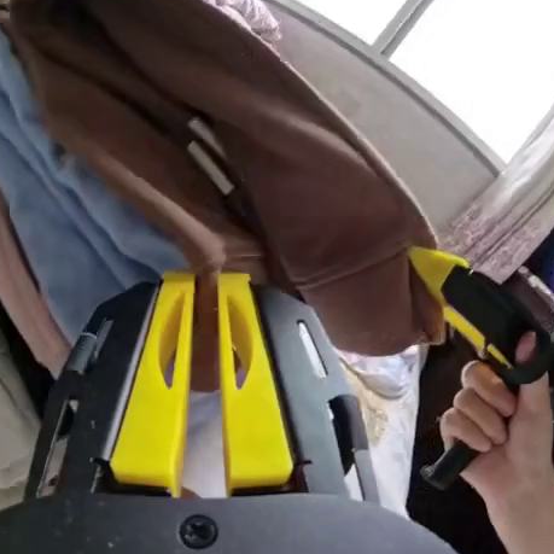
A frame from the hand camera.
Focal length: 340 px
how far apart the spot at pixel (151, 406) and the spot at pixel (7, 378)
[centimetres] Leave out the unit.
18.7
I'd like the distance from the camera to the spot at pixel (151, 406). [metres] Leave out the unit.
0.071
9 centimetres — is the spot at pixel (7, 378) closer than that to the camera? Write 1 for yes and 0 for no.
0
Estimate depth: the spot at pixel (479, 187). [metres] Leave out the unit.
1.256
